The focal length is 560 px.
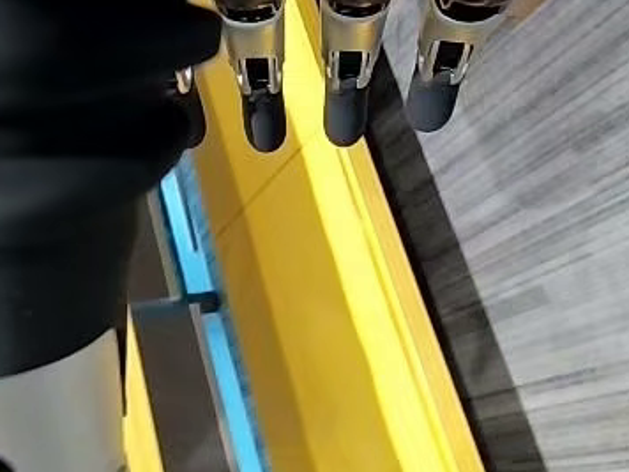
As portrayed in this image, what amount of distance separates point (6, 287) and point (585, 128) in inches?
26.81

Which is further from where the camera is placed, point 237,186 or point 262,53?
point 237,186

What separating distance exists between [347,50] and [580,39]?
1.897 ft

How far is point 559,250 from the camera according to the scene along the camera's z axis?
0.672 metres

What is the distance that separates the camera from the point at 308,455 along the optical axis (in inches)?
32.99

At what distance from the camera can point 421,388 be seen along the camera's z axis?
61.6 centimetres

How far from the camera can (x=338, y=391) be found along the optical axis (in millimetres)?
756

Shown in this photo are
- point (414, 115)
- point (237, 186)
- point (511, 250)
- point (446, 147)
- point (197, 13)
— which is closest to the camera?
point (197, 13)

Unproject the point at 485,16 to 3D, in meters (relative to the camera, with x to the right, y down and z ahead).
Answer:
(0.039, -0.050, 0.125)

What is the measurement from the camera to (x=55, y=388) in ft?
0.225

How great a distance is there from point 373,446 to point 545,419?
22.5 centimetres

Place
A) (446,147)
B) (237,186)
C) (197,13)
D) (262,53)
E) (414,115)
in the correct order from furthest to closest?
(237,186) → (446,147) → (414,115) → (262,53) → (197,13)

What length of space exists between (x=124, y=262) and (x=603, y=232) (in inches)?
26.04

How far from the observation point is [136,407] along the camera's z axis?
17.19 inches

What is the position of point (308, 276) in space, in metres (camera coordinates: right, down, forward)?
(-0.009, 0.058, 0.786)

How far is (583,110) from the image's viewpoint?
2.066ft

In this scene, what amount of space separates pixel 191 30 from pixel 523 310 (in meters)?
0.730

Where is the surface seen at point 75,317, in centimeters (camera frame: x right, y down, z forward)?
(-2.8, 1.0, 6.5)

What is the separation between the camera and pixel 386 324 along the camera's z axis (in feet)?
2.139

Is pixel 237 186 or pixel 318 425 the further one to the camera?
pixel 237 186

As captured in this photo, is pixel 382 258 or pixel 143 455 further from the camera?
pixel 382 258

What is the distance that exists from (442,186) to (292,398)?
0.399 m

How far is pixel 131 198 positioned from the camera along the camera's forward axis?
0.207ft
